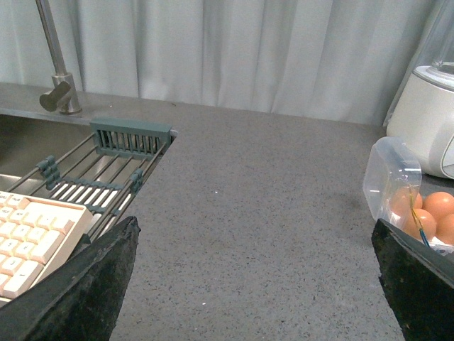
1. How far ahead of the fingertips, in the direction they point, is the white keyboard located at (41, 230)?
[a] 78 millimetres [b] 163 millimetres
b
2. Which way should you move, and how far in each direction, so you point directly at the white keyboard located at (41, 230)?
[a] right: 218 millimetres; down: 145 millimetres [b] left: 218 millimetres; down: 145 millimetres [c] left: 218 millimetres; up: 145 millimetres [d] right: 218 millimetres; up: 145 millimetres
b
